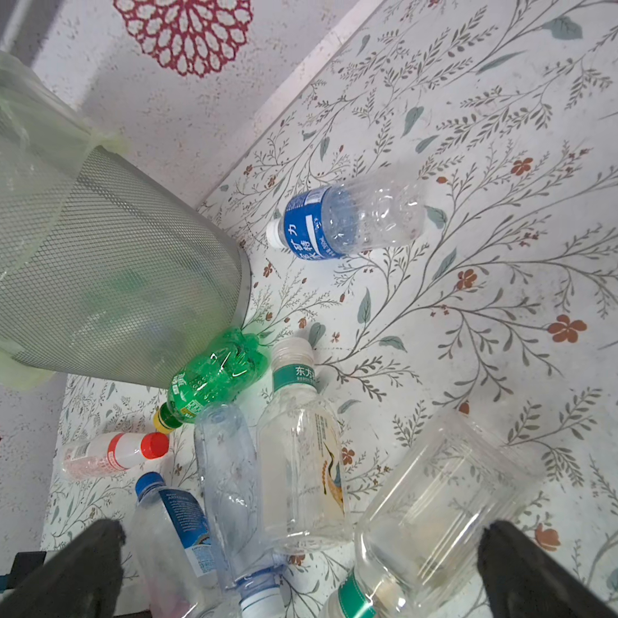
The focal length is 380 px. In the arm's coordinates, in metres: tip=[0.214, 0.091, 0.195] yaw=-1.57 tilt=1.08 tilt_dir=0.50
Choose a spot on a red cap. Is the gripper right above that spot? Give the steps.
Red cap: at (156, 443)
Spot straight below the gripper: (520, 527)
Gap right in the picture ≈ -0.404 m
Gap up in the picture ≈ 0.080 m
Picture right, in the arm's axes = (cos(yaw), sin(yaw)) = (cos(-1.57), sin(-1.57)) = (0.001, -1.000)
Picture up, in the arm's axes = (-sin(yaw), cos(yaw)) = (1.000, 0.001)
Move = gap right × picture right + gap up × picture up = -0.404 × (0.001, -1.000) + 0.080 × (1.000, 0.001) = (0.080, 0.404) m
Target = tip + move = (0.214, 0.091) + (0.080, 0.404) = (0.294, 0.495) m
Distance to move = √(0.080² + 0.404²) = 0.412 m
Lined up (within 0.02 m)? 0.412 ≥ 0.02, so no
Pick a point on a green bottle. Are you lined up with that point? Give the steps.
Green bottle: at (227, 368)
Spot straight below the gripper: (520, 527)
Gap right in the picture ≈ -0.239 m
Gap up in the picture ≈ 0.133 m
Picture right, in the arm's axes = (cos(yaw), sin(yaw)) = (cos(-1.57), sin(-1.57)) = (0.001, -1.000)
Picture up, in the arm's axes = (-sin(yaw), cos(yaw)) = (1.000, 0.001)
Move = gap right × picture right + gap up × picture up = -0.239 × (0.001, -1.000) + 0.133 × (1.000, 0.001) = (0.133, 0.239) m
Target = tip + move = (0.214, 0.091) + (0.133, 0.239) = (0.347, 0.330) m
Distance to move = √(0.133² + 0.239²) = 0.274 m
Lined up (within 0.02 m)? 0.274 ≥ 0.02, so no
